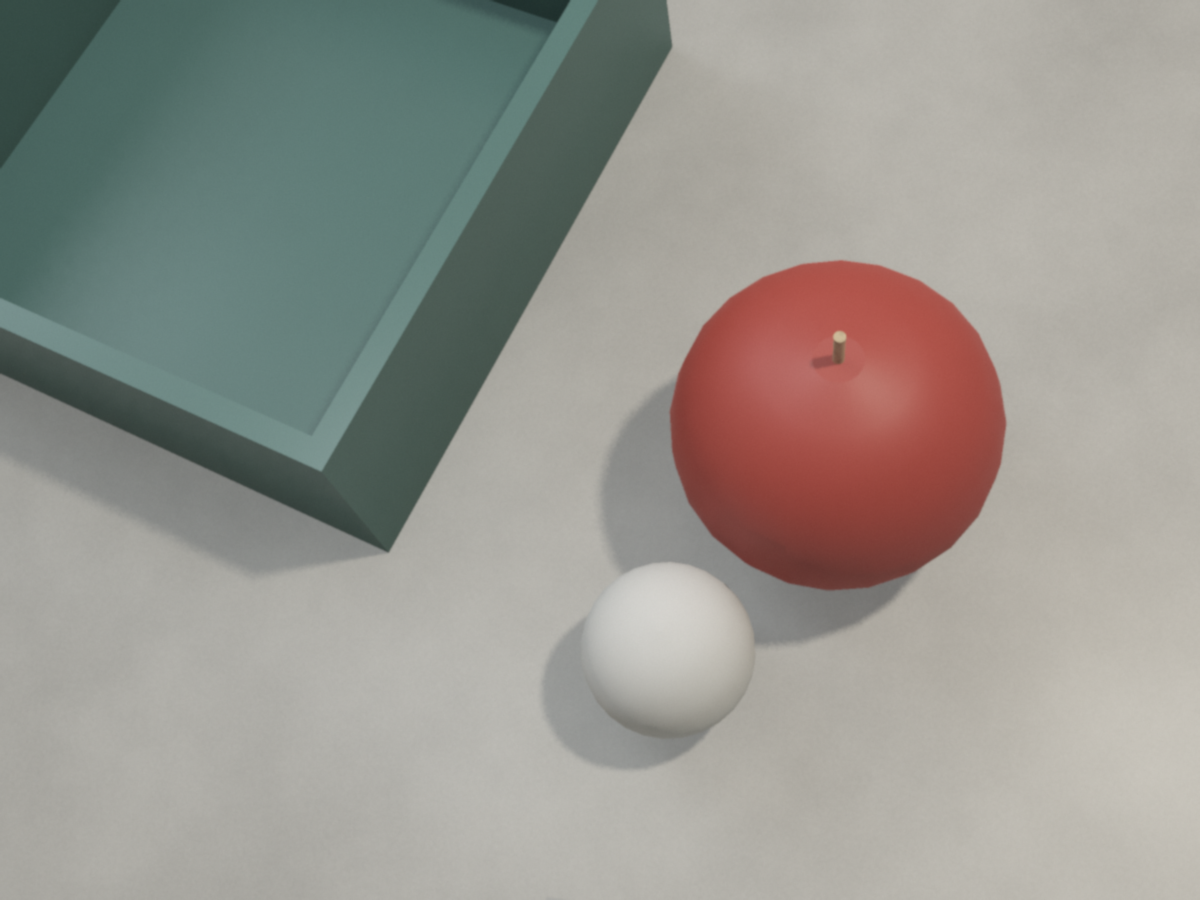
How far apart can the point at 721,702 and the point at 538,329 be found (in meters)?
0.121

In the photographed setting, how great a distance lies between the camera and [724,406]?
30.6cm

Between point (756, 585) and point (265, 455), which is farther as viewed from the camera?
point (756, 585)

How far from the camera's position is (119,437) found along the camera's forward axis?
39.2 centimetres

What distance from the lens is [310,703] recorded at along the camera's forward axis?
1.171ft

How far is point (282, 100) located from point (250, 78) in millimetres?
14

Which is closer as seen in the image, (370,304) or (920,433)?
(920,433)

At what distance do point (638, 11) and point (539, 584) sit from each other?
0.504ft

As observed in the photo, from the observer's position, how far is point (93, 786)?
35.6 cm

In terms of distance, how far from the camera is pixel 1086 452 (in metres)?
0.356

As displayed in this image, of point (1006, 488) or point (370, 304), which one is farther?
point (370, 304)

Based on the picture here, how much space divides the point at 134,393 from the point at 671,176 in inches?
6.16

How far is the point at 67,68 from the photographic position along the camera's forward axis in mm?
438

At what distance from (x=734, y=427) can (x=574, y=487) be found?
3.01 inches

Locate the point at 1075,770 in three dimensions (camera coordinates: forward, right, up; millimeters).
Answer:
(328, 108, -73)

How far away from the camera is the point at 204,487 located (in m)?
0.383

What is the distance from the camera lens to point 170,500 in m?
0.383

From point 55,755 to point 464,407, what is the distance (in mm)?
134

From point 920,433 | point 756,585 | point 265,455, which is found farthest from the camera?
point 756,585

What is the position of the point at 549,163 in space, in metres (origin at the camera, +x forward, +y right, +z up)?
(0.368, -0.013, 0.073)

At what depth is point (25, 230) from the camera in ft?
1.374

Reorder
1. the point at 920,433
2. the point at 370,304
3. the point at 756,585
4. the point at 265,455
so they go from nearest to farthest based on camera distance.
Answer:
the point at 920,433, the point at 265,455, the point at 756,585, the point at 370,304

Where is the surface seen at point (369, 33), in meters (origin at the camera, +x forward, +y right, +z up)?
(0.430, -0.068, 0.124)
